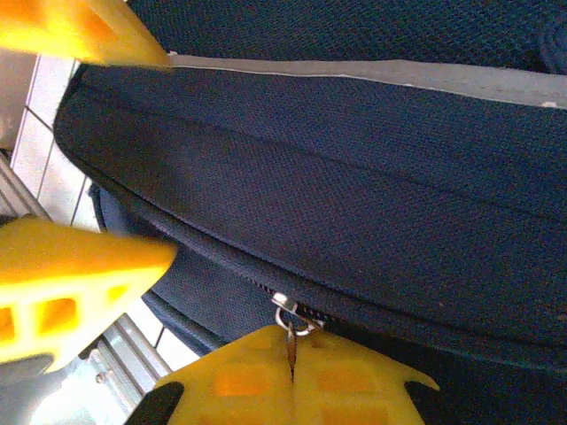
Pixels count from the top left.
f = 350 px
Which is the more faraway one, the spot at pixel (x=25, y=92) or the spot at pixel (x=382, y=152)? The spot at pixel (x=25, y=92).
Which is the more faraway one, the spot at pixel (x=365, y=381) or the spot at pixel (x=146, y=259)? The spot at pixel (x=146, y=259).
Which is the more faraway one, the spot at pixel (x=164, y=359) or the spot at pixel (x=500, y=237)? The spot at pixel (x=164, y=359).
